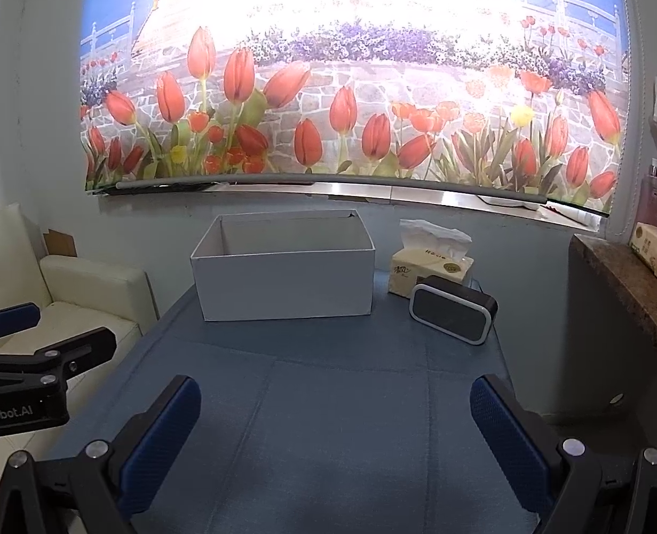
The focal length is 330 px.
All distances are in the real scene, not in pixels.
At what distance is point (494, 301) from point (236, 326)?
412 millimetres

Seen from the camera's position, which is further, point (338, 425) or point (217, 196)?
point (217, 196)

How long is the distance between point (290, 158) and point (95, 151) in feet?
2.076

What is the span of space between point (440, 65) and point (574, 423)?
4.088 ft

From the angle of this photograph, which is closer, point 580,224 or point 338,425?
point 338,425

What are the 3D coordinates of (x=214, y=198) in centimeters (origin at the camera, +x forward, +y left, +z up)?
(80.2, 29.5, 17.9)

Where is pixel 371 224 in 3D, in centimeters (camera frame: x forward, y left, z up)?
(74.4, -9.7, 9.7)

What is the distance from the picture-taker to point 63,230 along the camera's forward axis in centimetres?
98.6

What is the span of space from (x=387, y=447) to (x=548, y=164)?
63.8 centimetres

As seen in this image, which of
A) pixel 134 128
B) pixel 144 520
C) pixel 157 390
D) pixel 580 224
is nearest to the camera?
pixel 144 520

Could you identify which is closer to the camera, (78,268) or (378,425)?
(378,425)

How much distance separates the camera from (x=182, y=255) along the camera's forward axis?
898 mm

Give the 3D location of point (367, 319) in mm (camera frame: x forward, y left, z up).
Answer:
(533, -65, -85)

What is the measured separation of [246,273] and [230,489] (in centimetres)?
30.8

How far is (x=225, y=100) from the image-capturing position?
0.646 meters

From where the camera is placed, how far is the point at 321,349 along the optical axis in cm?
46.6

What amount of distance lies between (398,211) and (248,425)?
0.548 m

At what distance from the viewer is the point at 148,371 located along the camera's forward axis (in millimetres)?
406

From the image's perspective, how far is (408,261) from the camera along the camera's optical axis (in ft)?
1.817

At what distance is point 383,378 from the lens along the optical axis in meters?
0.411

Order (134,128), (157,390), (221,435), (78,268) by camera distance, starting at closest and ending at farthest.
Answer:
(221,435)
(157,390)
(134,128)
(78,268)

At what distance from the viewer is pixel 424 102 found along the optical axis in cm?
57.1

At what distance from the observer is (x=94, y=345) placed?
13.3 cm
